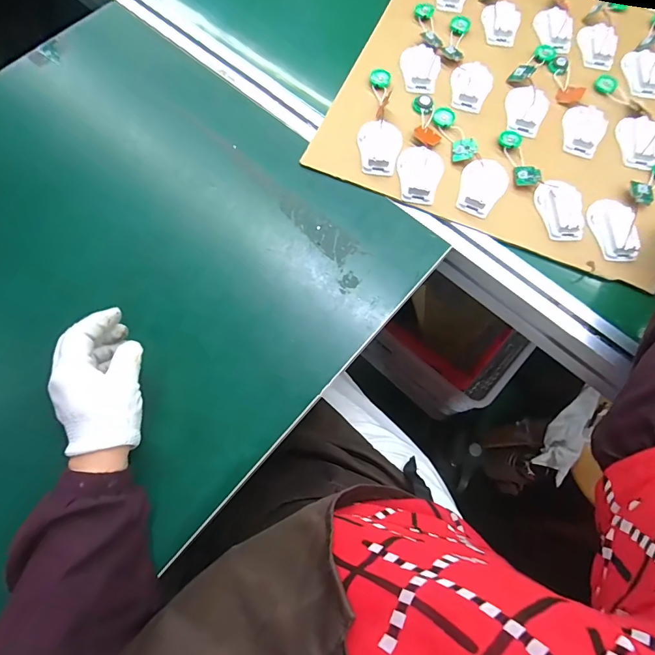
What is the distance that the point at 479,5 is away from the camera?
0.555 metres

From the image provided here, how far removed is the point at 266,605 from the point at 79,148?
1.610 feet

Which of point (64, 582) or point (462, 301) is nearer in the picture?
point (64, 582)

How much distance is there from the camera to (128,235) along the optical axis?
0.427 m

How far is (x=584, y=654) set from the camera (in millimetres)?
148

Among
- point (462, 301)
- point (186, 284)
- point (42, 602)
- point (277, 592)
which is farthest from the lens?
point (462, 301)

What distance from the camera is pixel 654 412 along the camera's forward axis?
27.5 cm

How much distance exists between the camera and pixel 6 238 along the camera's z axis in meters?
0.442

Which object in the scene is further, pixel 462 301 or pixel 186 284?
pixel 462 301

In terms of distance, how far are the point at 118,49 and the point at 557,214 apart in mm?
607

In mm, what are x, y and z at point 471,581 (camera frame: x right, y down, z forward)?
(71, 125, 191)

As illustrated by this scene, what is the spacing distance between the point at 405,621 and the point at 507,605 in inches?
1.84

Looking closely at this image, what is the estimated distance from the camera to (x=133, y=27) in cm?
54.1

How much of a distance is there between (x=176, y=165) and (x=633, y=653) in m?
0.532

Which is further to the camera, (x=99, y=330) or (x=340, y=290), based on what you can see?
(x=340, y=290)

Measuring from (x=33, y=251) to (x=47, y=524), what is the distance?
0.951 feet

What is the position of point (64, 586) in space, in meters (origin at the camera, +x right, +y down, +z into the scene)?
(-0.181, 0.179, 0.273)

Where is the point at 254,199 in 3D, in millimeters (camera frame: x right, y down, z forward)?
(-85, -149, 460)

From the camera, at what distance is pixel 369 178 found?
47.1 cm

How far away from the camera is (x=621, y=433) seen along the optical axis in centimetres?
29.1

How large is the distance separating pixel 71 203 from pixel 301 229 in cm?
25.1

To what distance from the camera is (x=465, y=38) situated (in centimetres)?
53.6

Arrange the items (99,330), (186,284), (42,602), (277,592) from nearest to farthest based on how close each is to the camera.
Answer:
(277,592) → (42,602) → (99,330) → (186,284)
